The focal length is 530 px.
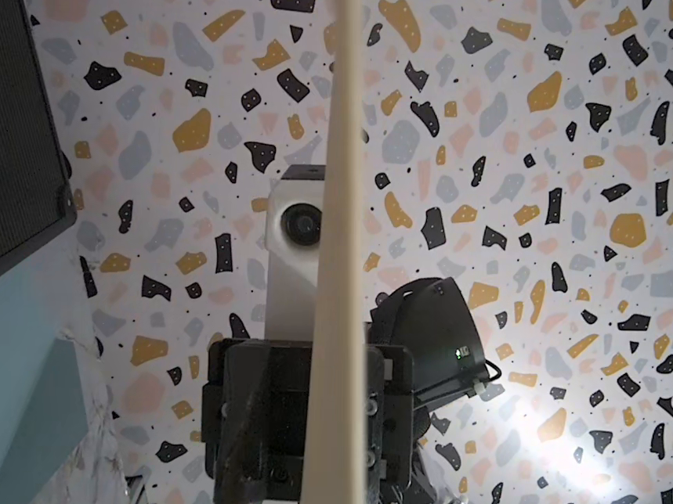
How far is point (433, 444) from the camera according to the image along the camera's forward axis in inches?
32.94

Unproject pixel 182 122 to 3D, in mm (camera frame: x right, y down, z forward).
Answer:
(-199, -158, 697)

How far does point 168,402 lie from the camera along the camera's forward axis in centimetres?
76.6

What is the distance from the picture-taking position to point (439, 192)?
765mm

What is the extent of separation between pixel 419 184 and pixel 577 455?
0.520 meters

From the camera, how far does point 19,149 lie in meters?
0.419

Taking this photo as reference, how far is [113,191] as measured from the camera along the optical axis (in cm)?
70.1

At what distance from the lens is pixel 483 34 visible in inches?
28.60

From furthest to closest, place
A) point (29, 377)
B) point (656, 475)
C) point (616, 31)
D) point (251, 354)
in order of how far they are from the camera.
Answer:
point (656, 475), point (616, 31), point (29, 377), point (251, 354)

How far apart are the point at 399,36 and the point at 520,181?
266 mm

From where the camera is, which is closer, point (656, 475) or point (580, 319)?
point (580, 319)

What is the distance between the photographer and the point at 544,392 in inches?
33.46

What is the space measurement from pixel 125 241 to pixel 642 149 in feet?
2.521

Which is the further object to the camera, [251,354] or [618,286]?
[618,286]

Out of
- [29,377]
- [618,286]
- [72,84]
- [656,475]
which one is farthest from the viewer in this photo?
[656,475]

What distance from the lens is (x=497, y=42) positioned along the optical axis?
0.731 metres

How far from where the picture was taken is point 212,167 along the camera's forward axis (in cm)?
71.4

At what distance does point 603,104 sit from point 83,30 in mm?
717

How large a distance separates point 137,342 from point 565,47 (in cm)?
72.0

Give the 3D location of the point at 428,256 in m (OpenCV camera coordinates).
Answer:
(0.139, 0.007, 0.781)

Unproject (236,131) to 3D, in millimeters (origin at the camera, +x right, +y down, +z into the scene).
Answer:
(-132, -149, 709)

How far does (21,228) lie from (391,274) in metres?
0.491

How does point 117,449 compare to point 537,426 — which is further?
point 537,426
